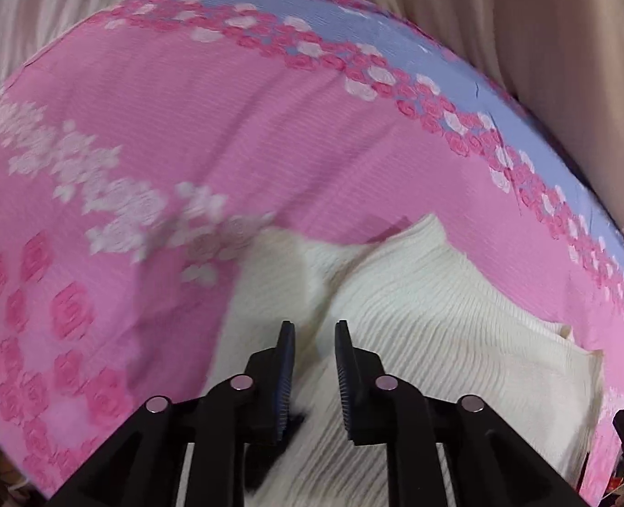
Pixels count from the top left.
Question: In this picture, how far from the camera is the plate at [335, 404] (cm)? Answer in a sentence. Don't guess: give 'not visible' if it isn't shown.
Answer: not visible

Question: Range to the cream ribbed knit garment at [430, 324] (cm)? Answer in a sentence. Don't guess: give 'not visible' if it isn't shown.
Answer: The cream ribbed knit garment at [430, 324] is at a depth of 15.8cm.

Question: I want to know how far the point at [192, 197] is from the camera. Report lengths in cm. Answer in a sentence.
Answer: The point at [192, 197] lies at roughly 18.1cm from the camera.

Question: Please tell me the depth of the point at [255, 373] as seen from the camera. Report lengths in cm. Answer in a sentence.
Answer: The distance from the camera to the point at [255, 373] is 8.6cm.

